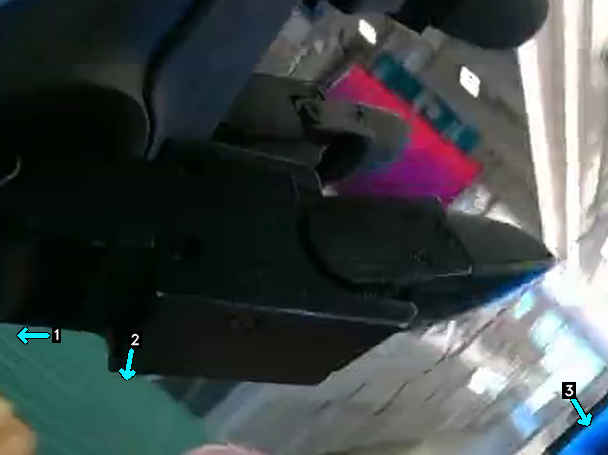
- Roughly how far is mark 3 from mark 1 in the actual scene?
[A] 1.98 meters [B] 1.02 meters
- [B] 1.02 meters
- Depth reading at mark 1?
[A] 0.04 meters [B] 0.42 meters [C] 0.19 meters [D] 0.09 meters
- [B] 0.42 meters
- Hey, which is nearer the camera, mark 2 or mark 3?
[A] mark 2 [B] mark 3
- [A] mark 2
